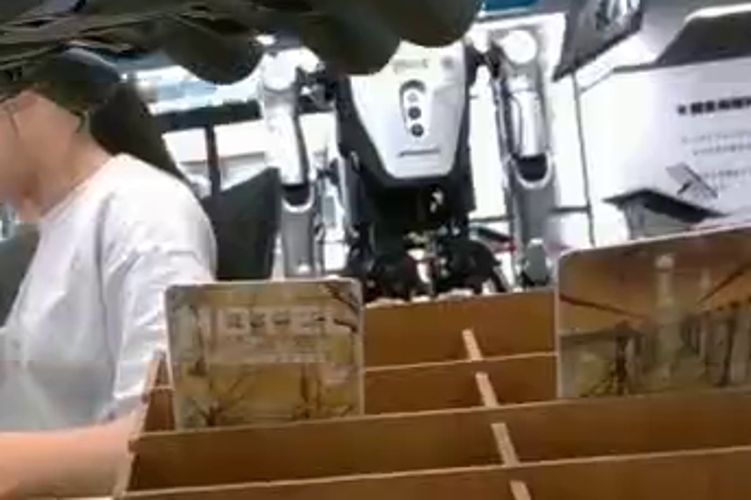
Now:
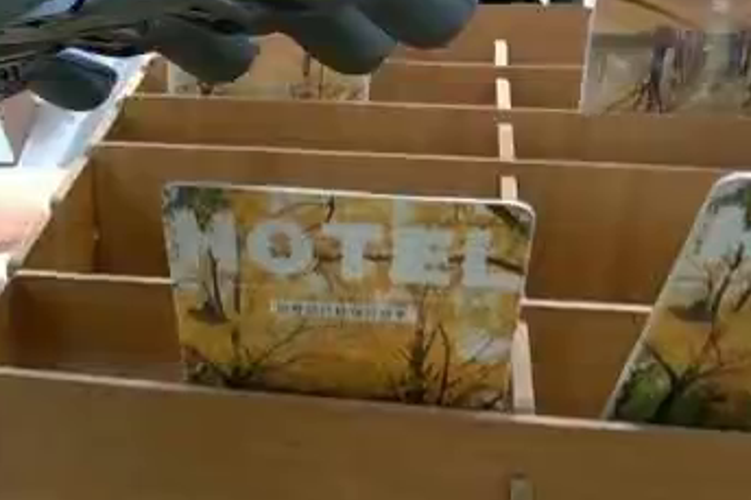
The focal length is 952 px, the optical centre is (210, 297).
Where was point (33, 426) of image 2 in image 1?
out of view
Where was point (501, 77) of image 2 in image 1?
[478, 371]
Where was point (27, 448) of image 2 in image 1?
out of view
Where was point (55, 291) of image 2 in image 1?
out of view
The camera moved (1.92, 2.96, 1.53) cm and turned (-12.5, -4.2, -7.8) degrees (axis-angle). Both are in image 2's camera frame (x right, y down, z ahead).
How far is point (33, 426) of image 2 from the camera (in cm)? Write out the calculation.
Same point in image 1: out of view, so can't triangulate
Depth ≈ 15.6 cm
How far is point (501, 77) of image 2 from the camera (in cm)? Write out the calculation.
Same point in image 1: (478, 371)
Lens distortion: small
With the camera's turn undone = (478, 371) rotated by (12.5, 4.2, 7.8) degrees = (557, 204)
Disparity in y = 204 − 77 = 127 px
Pixels from centre = 204 − 297 = -93 px
Depth = (focal length × move down − pixels from centre × move ahead) ÷ disparity = (952 × 2.96 − (-93) × 1.53) ÷ 127 = (2817.92 − (-142.29)) ÷ 127 = 2960.21 ÷ 127 = 23.3 cm
